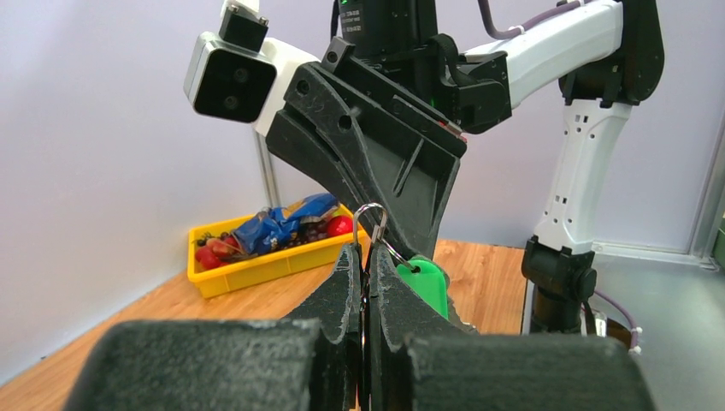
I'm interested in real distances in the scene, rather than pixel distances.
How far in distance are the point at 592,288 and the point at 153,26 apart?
928mm

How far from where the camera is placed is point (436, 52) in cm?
26.2

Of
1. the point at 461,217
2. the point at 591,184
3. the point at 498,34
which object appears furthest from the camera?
the point at 461,217

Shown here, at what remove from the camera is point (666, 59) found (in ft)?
2.051

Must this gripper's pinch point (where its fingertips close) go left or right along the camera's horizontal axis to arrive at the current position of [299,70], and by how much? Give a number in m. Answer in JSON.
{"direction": "left", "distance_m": 0.035}

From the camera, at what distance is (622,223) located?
0.754 m

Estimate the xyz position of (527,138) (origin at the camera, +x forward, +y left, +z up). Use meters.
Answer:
(0.769, -0.332, 0.148)

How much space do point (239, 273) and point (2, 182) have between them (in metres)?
0.387

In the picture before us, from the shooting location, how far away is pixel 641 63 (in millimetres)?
397

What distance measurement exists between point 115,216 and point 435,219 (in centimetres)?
76.4

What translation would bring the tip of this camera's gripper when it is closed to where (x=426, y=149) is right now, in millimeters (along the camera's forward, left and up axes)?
(49, -32, 49)

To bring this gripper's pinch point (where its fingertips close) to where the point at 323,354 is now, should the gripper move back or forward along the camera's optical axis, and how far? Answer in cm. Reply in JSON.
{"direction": "back", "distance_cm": 11.5}

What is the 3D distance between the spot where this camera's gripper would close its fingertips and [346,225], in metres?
0.686

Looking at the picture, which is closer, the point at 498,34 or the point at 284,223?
the point at 498,34

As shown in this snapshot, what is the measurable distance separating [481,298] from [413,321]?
622 mm

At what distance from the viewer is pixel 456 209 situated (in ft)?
2.938

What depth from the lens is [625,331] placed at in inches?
21.37

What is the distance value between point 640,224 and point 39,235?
110.8cm

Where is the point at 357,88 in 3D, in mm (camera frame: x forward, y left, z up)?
(212, 6, 69)

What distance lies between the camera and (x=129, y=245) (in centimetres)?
74.7

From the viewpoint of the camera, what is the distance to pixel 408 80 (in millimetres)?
271

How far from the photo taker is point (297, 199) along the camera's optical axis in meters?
1.098

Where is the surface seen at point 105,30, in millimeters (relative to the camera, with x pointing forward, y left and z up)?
(673, 486, 329)

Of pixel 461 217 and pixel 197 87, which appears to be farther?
pixel 461 217

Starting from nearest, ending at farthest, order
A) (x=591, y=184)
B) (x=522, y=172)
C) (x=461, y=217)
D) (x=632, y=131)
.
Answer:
(x=591, y=184) → (x=632, y=131) → (x=522, y=172) → (x=461, y=217)

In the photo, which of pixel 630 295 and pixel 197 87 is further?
pixel 630 295

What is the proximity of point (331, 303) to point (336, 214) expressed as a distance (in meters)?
0.845
